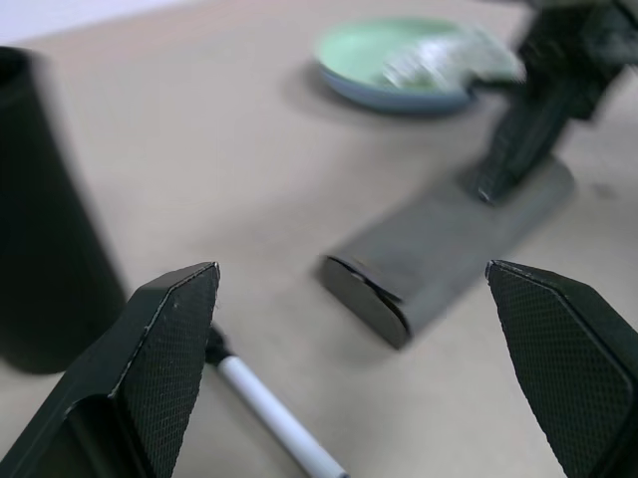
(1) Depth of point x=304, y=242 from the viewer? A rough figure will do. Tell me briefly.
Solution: Maybe 24cm.
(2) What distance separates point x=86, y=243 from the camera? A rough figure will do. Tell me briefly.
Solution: About 17cm.
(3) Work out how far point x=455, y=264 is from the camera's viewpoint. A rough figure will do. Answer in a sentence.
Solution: It's 19cm away.
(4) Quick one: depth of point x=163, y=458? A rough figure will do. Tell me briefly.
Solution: 7cm.
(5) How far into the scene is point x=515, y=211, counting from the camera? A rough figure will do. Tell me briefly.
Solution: Estimated at 21cm.
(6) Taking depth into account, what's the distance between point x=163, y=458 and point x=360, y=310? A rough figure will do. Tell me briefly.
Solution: Looks like 13cm.
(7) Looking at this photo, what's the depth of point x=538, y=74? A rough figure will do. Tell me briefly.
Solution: Depth: 20cm.
